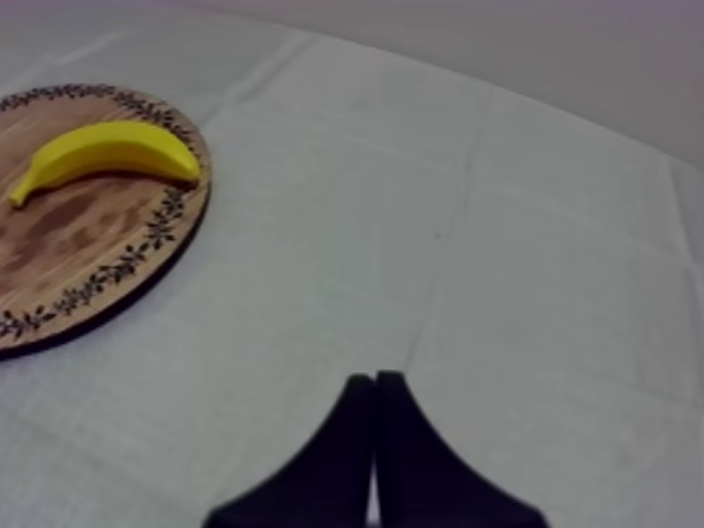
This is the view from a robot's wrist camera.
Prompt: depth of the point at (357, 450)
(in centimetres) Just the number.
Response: 8.0

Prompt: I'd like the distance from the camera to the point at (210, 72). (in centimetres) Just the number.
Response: 51.3

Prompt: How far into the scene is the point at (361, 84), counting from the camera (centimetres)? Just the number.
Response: 54.1

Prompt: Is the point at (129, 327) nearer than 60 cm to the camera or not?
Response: Yep

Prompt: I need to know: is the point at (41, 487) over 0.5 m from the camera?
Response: Nope

